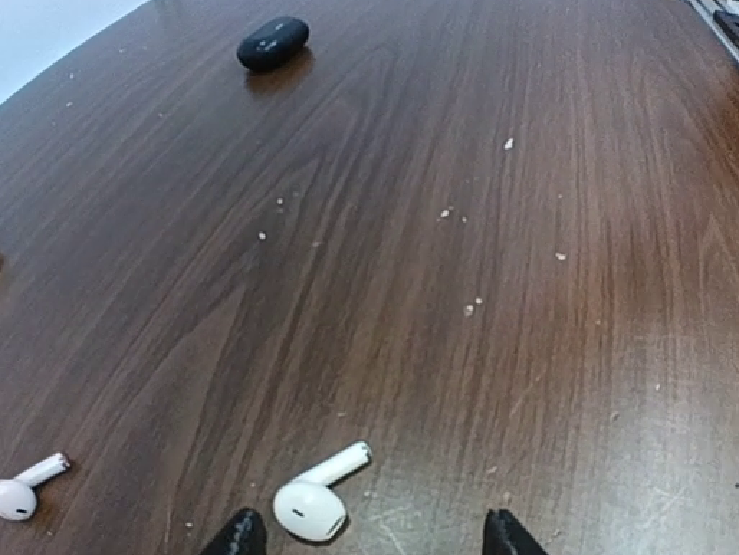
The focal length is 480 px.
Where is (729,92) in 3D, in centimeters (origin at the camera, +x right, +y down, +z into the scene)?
(24.7, -12.8, 25.3)

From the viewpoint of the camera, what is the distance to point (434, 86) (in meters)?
0.270

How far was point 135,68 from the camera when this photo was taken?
37.1cm

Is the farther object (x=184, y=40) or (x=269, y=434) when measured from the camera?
(x=184, y=40)

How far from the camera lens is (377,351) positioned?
0.154 metres

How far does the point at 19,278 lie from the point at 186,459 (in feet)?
0.488

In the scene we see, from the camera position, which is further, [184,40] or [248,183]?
[184,40]

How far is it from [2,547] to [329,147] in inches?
8.80

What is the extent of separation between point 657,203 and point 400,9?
29.6 cm

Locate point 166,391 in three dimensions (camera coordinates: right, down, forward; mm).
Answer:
(-69, 39, 151)

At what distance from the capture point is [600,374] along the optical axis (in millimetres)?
138

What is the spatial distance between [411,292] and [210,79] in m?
0.249

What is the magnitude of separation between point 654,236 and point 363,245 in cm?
11.9

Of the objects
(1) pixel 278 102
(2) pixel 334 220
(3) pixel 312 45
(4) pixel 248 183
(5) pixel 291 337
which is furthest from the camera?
(3) pixel 312 45

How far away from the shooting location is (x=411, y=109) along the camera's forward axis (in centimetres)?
25.3

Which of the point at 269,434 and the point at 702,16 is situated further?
the point at 702,16

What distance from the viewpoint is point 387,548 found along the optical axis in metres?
0.112

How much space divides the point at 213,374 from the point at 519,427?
0.325 ft

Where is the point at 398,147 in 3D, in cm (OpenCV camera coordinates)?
(1.4, -6.3, 22.9)

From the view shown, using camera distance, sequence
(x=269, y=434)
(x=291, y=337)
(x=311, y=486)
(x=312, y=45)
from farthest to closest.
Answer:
1. (x=312, y=45)
2. (x=291, y=337)
3. (x=269, y=434)
4. (x=311, y=486)

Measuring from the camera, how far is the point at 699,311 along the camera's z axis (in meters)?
0.148

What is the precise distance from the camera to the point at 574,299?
0.519 ft

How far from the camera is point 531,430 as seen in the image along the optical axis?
0.130 meters
